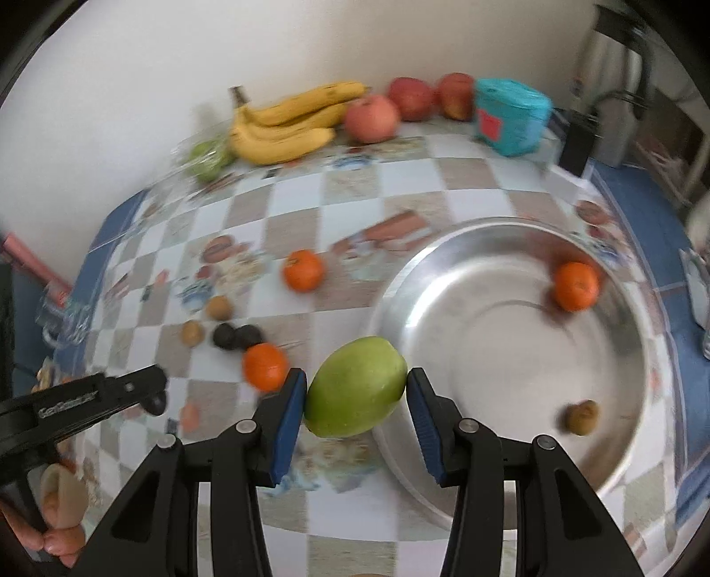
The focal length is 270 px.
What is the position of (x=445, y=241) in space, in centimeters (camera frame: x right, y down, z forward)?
(6.9, -4.8, 19.3)

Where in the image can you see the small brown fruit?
(582, 417)

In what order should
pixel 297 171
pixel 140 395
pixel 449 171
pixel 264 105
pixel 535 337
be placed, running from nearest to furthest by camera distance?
1. pixel 140 395
2. pixel 535 337
3. pixel 449 171
4. pixel 297 171
5. pixel 264 105

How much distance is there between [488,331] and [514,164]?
225 mm

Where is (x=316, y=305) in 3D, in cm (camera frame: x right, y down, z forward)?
(-3.2, 0.0, 23.2)

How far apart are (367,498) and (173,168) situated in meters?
0.598

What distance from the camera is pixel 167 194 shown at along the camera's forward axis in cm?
41.7

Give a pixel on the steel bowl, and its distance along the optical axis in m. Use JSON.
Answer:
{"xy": [443, 510], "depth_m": 0.119}

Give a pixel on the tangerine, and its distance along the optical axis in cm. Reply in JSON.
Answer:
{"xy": [575, 285], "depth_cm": 15.5}

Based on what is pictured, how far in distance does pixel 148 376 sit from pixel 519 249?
297 mm

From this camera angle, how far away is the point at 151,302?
0.290m

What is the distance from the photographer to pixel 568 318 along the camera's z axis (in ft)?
0.573

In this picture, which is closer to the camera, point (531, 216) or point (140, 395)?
point (140, 395)

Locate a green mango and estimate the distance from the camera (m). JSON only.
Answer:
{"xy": [356, 393], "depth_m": 0.098}

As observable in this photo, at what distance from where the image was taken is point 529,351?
0.574ft

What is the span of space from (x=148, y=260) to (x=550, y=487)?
481mm

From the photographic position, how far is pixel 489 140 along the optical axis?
270 mm

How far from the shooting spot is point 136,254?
13.65 inches

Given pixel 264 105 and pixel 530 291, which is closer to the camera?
pixel 530 291

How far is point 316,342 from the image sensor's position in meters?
0.217

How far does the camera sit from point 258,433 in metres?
0.071
